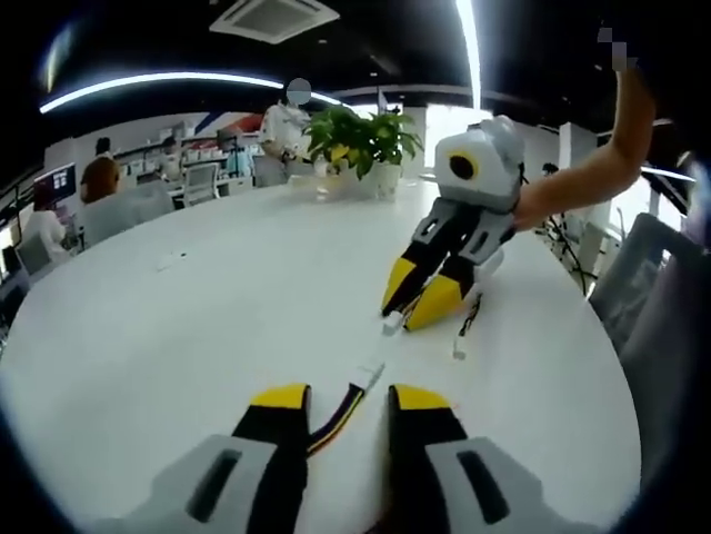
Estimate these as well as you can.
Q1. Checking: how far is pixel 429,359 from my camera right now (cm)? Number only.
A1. 14.5

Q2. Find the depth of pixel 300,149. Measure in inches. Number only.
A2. 52.1

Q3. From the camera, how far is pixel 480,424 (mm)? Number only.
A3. 97

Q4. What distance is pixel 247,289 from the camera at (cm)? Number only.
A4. 21.9

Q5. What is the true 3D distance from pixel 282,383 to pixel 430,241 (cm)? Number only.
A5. 15.9

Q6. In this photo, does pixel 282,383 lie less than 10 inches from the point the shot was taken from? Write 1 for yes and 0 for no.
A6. 1

